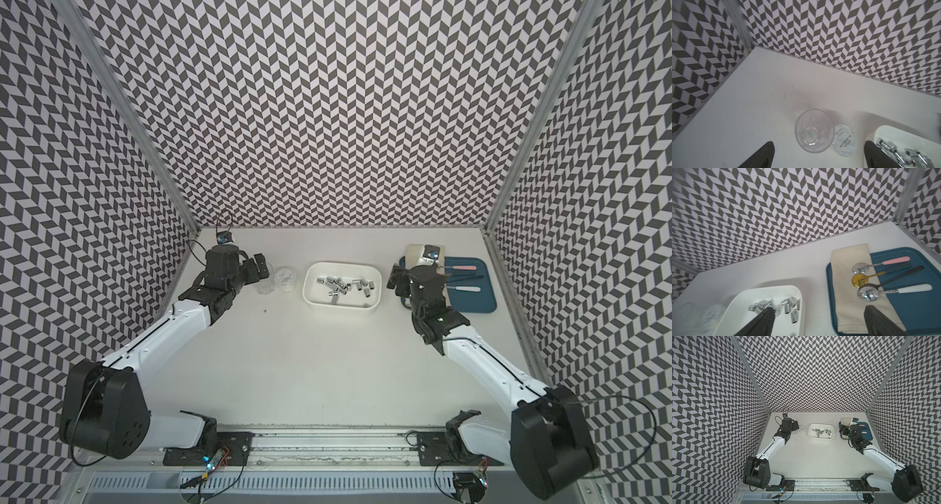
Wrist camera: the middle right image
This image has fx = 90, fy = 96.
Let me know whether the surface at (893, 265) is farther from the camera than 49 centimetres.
no
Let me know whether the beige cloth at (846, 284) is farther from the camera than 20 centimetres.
yes
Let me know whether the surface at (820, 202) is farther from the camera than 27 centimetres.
yes
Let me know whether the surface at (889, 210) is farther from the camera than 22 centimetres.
yes
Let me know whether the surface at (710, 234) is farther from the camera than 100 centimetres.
no
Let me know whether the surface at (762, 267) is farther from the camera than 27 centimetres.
yes
